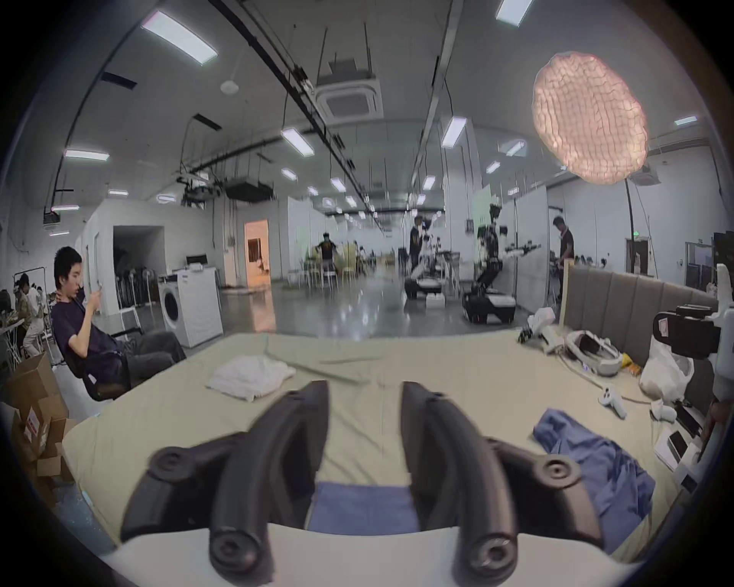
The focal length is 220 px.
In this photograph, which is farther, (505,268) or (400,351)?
(505,268)

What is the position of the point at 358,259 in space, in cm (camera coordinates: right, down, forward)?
(-28.5, -111.2, 690.1)

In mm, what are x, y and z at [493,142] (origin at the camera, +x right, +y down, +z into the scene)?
(4046, -4882, 5075)

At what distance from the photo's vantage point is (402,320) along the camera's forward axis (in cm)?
290.2

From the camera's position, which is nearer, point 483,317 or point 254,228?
point 483,317

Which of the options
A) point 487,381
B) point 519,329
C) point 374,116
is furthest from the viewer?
point 374,116

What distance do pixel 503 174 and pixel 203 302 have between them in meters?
8.47

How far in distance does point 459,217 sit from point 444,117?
3.00 meters

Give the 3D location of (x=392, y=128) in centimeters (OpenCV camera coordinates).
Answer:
(76.2, -501.8, 529.1)

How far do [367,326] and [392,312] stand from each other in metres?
0.72

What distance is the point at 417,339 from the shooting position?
1.00m

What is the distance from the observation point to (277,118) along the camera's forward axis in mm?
3608

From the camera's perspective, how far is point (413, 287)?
4.06m

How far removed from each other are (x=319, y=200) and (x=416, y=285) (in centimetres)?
533.0

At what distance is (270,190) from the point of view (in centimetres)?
635.9

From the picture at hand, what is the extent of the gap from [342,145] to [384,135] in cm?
146.3

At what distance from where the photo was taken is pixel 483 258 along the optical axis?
267.8 centimetres

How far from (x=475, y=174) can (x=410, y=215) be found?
259.3 centimetres

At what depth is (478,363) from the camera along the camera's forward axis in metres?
0.72

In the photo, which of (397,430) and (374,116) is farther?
(374,116)

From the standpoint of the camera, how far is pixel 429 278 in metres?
4.27

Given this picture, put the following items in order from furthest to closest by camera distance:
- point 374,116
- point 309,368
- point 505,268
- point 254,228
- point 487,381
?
point 254,228 → point 505,268 → point 374,116 → point 309,368 → point 487,381

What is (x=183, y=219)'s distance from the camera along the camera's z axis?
16.211 ft
